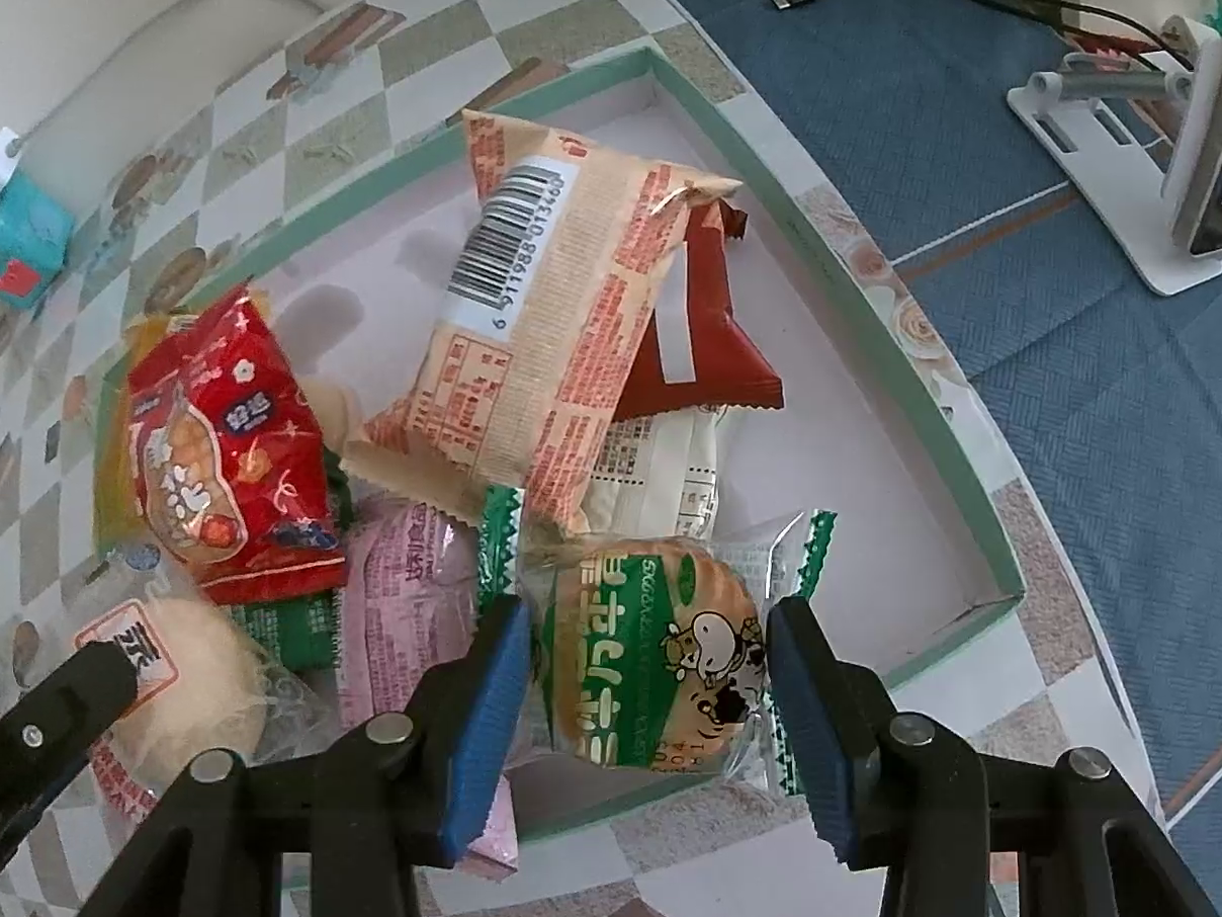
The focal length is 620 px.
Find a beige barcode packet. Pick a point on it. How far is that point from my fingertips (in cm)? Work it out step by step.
Where the fingertips would meet: at (647, 617), depth ≈ 12.9 cm
Beige barcode packet: at (551, 320), depth ≈ 12.0 cm
Forward = object depth - fingertip depth = 12.0 - 12.9 = -0.9 cm
Right of the fingertips ≈ -1.9 cm
Down from the fingertips ≈ -6.1 cm
Straight-line distance = sqrt(forward^2 + right^2 + down^2) = sqrt((-0.9)^2 + (-1.9)^2 + (-6.1)^2) = 6.5 cm
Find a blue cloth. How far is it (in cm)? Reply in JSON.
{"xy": [1137, 392], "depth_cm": 16.6}
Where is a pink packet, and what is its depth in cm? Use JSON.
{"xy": [398, 602], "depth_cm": 13.8}
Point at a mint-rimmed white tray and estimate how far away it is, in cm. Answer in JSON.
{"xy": [871, 476], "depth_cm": 17.1}
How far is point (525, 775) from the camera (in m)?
0.16
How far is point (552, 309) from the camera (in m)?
0.12
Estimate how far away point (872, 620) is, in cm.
15.9
